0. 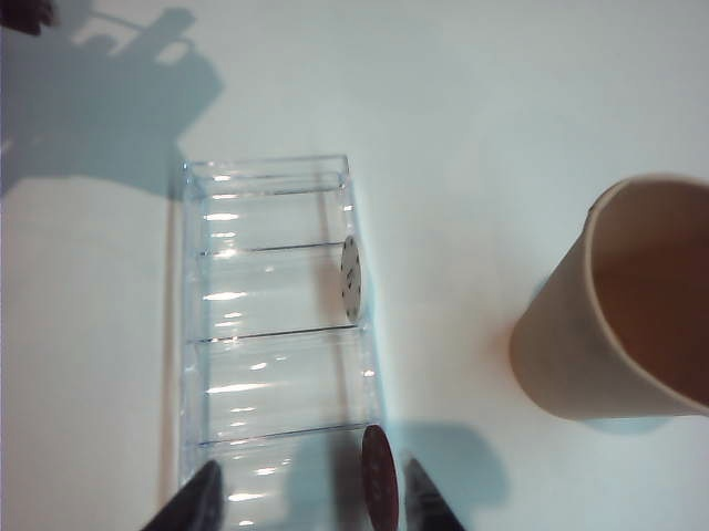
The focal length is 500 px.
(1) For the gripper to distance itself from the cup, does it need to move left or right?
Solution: Left.
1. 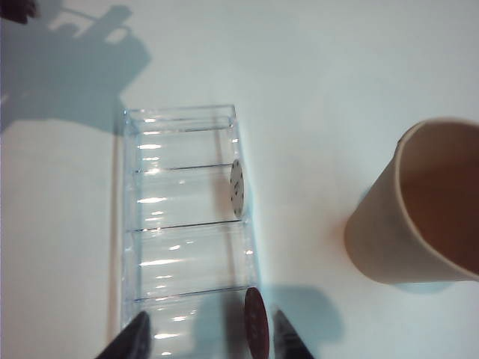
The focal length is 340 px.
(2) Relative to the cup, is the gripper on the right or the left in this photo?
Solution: Left.
